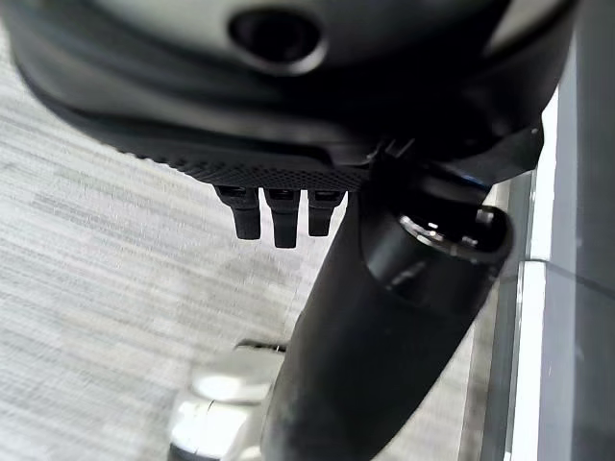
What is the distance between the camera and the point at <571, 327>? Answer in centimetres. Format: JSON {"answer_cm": 54.2}
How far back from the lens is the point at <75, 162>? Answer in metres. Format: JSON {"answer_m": 0.607}
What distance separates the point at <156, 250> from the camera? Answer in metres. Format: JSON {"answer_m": 0.597}
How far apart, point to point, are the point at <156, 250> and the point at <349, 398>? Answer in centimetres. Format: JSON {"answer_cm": 61.7}
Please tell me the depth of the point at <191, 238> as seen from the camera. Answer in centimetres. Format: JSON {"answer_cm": 61.5}
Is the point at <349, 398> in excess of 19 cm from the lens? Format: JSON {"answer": false}
